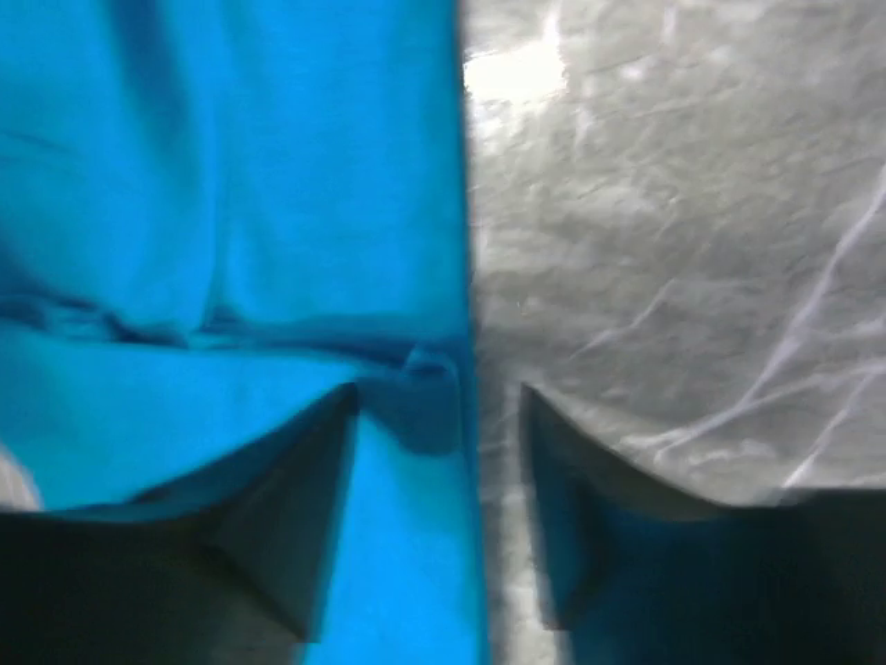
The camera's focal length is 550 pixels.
> How far should the hand move laterally to line up with the blue cloth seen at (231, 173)?
0.059 m to the left.
> What's the approach distance from the fingertips to the blue cloth?
0.052 m.
